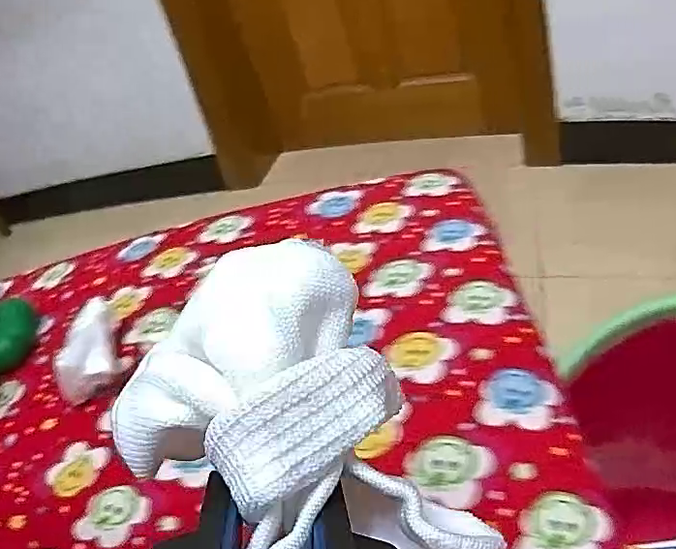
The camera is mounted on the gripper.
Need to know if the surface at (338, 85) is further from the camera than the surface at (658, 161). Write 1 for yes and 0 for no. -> 1
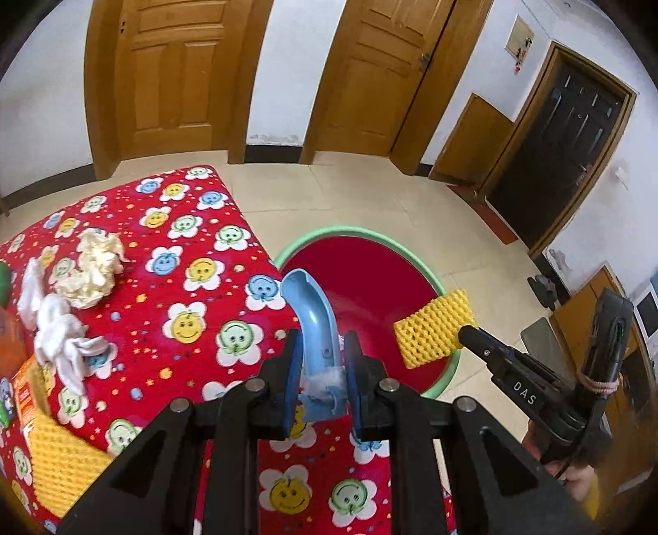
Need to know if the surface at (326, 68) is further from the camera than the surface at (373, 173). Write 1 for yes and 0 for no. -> 0
